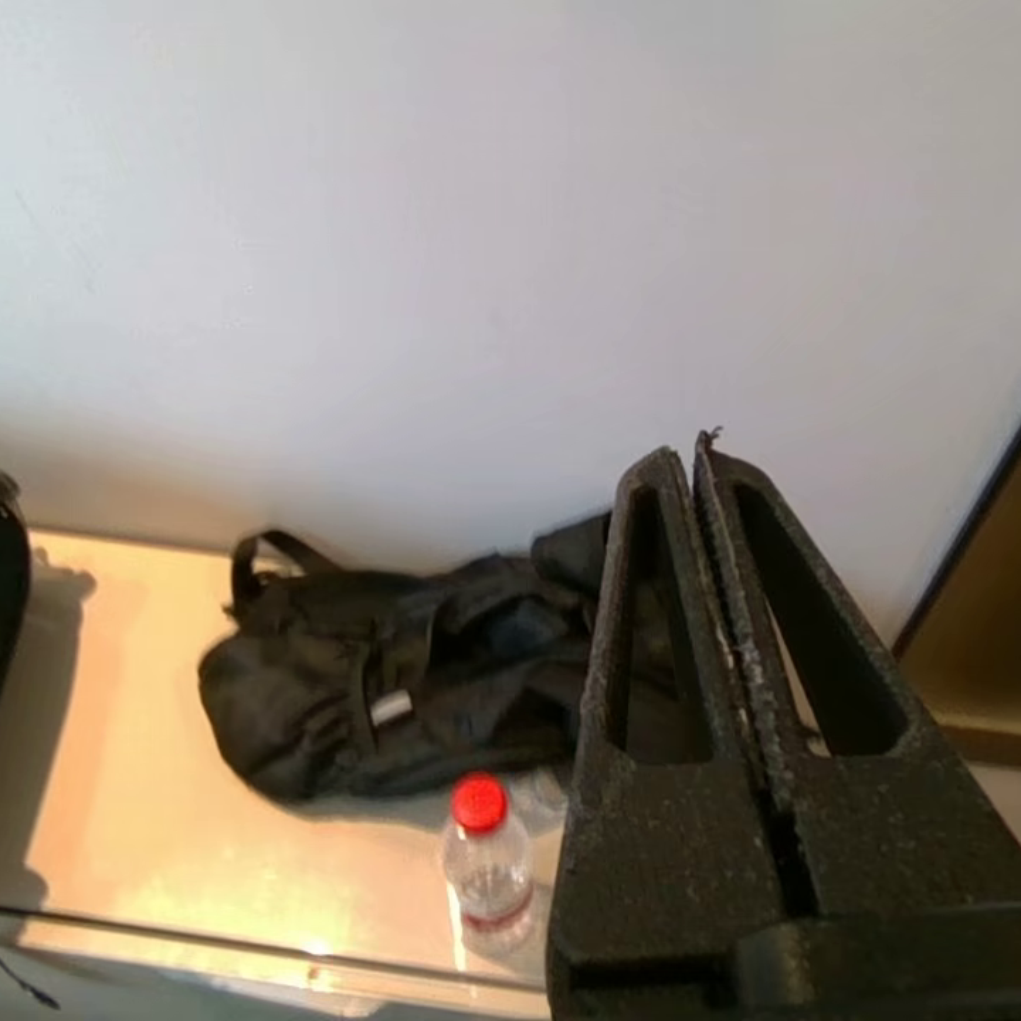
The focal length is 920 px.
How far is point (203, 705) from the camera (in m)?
0.820
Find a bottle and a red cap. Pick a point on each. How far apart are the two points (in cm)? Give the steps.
Bottle: at (487, 869), depth: about 59.8 cm
Red cap: at (481, 803), depth: about 56.5 cm
Difference in the image plane: about 5.4 cm
Depth difference = 59.8 - 56.5 = 3.3 cm
Distance = sqrt(difference in the image plane^2 + depth difference^2) = sqrt(5.4^2 + 3.3^2) = 6.3 cm
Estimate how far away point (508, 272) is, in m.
0.671
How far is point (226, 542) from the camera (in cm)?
96.8
